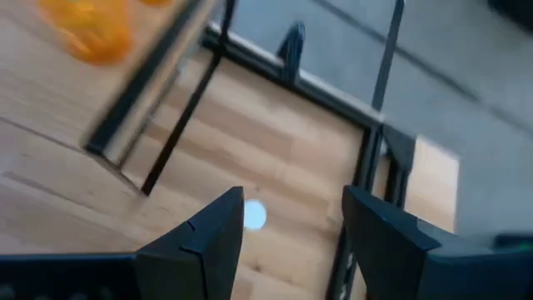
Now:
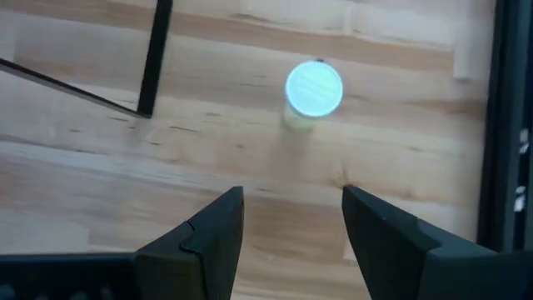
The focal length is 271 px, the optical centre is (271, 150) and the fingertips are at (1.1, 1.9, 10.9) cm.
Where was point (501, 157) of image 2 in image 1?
[339, 268]
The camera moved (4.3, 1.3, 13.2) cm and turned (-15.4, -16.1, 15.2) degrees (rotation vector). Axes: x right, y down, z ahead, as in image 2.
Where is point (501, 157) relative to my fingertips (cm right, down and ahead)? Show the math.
In image 1: (339, 268)
Lens distortion: small
Corrected for the turn = (339, 268) rotated by (15.4, 16.1, -15.2) degrees = (442, 166)
Parallax in x = 442 - 501 = -59 px
Pixels from centre = 442 - 271 = 171 px
Depth = (focal length * move right - pixels from centre * move ahead) / parallax = (271 * 4.3 - 171 * 13.2) / (-59) = (1165.3 - 2257.2) / (-59) = -1091.9 / (-59) = 18.5 cm
Right of the camera ~ 15.9 cm
Down from the camera ~ 0.5 cm
From the fingertips = (right, down, depth) - fingertips = (15.9, 0.5, 18.5) - (1.1, 1.9, 10.9) = (14.8, -1.4, 7.6) cm
If I closed now, would that point be between the fingertips? no
